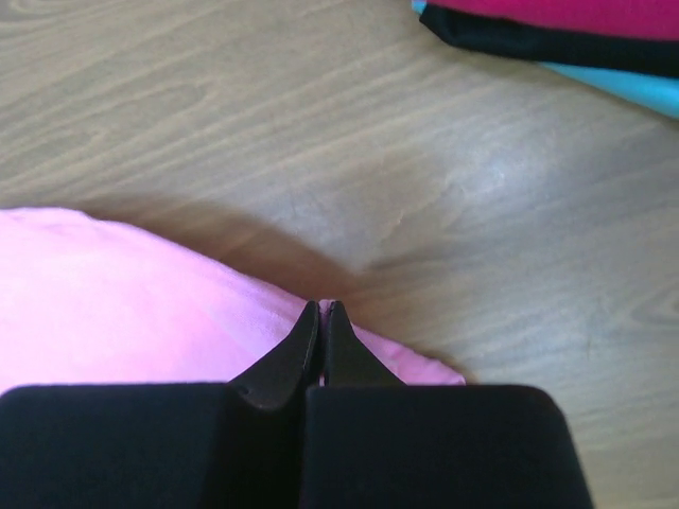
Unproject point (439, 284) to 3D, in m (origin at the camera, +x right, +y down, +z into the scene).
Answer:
(0.045, 0.013, 0.194)

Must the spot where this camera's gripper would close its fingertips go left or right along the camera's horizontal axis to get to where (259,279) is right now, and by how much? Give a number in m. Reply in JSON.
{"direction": "left", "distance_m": 0.035}

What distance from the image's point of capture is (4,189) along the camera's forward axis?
226 mm

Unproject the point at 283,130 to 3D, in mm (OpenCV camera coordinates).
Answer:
(-28, -59, 196)

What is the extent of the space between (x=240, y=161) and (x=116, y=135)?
6.9 cm

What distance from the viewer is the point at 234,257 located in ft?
0.686

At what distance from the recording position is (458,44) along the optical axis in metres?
0.163

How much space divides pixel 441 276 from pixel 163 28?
17.9 centimetres

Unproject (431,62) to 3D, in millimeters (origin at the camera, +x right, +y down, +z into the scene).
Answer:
(39, -85, 181)

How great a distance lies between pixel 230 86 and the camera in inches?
7.78

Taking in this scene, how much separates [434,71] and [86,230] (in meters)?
0.191

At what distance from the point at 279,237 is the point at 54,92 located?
0.141 m

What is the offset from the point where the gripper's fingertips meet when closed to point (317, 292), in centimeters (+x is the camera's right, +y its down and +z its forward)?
(-0.6, -0.2, 5.5)

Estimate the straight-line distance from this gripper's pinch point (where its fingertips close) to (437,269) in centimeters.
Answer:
6.8

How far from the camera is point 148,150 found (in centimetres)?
20.9

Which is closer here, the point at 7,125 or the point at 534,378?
the point at 534,378

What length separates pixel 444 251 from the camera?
7.54 inches

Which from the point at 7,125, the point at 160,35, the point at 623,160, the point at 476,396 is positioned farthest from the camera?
the point at 7,125

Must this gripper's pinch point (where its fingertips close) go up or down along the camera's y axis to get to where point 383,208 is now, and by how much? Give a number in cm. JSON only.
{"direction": "up", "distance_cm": 4.2}

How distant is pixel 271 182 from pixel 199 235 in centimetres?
4.6

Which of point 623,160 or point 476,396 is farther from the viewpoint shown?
point 623,160

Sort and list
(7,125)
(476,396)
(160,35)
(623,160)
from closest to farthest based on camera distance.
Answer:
(476,396) < (623,160) < (160,35) < (7,125)

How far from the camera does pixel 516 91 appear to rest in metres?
0.178

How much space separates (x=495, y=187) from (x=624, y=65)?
0.063 metres

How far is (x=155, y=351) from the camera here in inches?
8.80

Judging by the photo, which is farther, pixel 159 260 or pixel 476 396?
pixel 159 260

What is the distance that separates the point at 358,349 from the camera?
0.099m
